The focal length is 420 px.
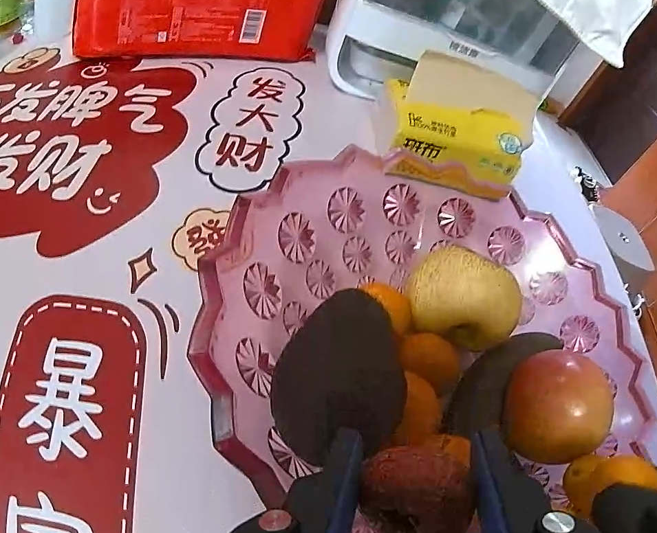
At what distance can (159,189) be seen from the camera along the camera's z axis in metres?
0.30

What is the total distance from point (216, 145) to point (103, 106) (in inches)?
5.42

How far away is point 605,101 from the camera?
8.069ft

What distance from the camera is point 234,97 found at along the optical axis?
0.40 meters

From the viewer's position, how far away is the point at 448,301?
8.96 inches

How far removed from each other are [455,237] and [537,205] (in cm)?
19.7

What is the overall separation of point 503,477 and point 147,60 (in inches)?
20.10

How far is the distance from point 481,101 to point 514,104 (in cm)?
3.6

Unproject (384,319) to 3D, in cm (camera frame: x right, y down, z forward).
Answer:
(2.4, 2.3, 18.2)

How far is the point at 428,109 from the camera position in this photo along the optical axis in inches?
14.36

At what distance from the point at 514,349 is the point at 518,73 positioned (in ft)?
1.03

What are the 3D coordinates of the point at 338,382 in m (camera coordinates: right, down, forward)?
(0.003, 0.043, 0.154)

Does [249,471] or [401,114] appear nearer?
[249,471]

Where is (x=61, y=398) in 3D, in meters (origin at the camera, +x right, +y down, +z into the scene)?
(-0.152, 0.063, 0.193)

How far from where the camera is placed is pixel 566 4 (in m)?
0.31

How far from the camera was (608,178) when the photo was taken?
233.1 centimetres

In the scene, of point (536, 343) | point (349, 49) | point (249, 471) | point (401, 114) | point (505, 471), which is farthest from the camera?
point (349, 49)

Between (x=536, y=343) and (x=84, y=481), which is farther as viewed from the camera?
(x=536, y=343)

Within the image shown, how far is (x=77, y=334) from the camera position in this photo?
0.715ft

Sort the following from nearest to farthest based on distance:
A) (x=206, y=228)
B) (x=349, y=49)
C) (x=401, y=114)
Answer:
(x=206, y=228) < (x=401, y=114) < (x=349, y=49)

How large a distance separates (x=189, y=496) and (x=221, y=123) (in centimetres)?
30.6

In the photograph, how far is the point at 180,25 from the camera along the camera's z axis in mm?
394
